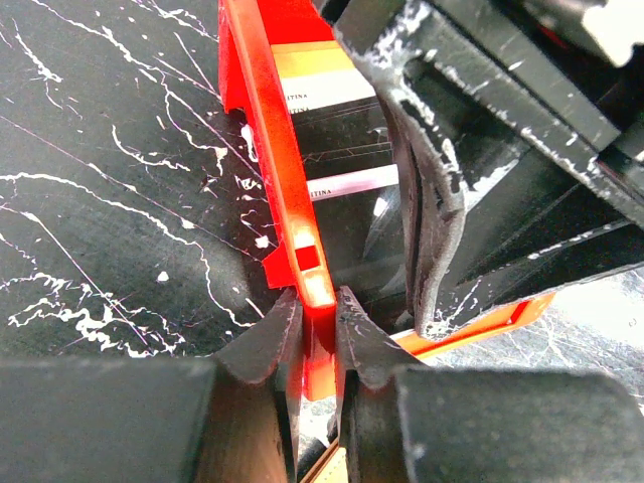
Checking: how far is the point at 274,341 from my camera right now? About 91 millimeters
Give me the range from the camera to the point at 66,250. About 172 millimeters
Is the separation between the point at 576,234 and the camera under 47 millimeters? Nope
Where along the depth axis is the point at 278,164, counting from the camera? About 120 millimeters
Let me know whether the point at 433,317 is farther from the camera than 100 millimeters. Yep
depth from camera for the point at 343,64 About 196 millimeters
